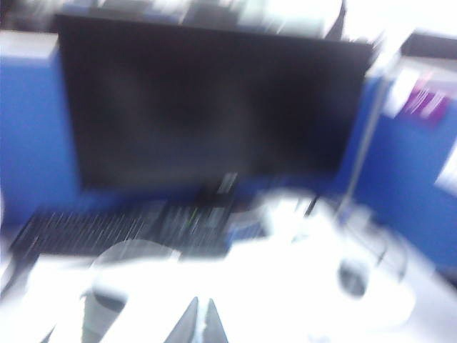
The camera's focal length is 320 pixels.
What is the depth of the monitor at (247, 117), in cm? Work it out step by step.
Actual span ≈ 58.3 cm
Edges: (68, 99), (351, 128)
Apparent span = sqrt((351 - 68)^2 + (128 - 99)^2) = 284 px
Depth = focal length * actual span / apparent span = 320 * 58.3 / 284 = 65.7 cm
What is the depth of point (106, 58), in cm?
52.3
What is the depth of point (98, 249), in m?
0.685
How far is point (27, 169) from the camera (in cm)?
72.4
